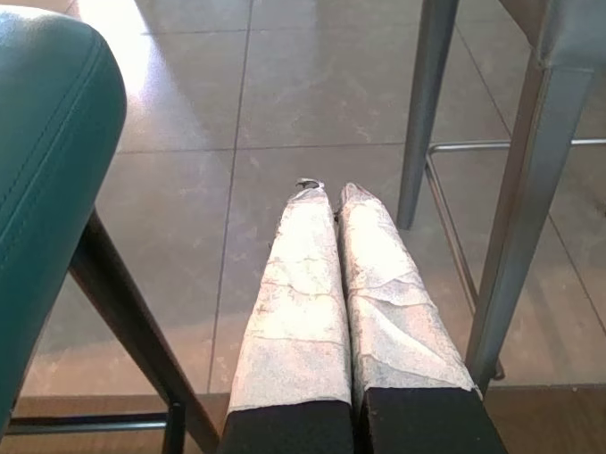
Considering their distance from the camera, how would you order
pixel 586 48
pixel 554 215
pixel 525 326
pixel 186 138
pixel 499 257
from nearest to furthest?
pixel 586 48 → pixel 499 257 → pixel 525 326 → pixel 554 215 → pixel 186 138

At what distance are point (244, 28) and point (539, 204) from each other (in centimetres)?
137.9

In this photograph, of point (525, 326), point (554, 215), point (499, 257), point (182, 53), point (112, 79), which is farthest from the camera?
point (182, 53)

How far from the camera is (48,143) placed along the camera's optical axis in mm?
260

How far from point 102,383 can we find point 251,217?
42.0cm

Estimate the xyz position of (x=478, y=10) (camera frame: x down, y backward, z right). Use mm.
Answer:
(-654, -1768, 531)

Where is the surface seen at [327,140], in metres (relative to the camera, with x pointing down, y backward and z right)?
(-0.192, -1.296, 0.056)

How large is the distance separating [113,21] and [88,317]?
1190 mm

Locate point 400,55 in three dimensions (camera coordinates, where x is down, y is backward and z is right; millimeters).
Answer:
(-463, -1581, 264)

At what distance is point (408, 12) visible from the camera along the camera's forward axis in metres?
1.781

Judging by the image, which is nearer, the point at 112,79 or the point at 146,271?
the point at 112,79

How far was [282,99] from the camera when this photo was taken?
56.24 inches

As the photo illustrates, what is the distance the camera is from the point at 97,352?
2.927ft

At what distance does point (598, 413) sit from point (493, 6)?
4.470 ft

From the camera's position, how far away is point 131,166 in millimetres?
1246

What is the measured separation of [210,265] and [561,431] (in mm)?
604

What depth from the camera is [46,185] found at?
0.818ft

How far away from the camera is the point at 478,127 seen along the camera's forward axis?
1329 millimetres

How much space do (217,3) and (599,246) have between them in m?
1.387

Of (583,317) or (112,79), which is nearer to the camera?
(112,79)

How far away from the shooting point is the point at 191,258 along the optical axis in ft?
3.411

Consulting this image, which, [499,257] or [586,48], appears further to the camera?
[499,257]

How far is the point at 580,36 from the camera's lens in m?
0.427
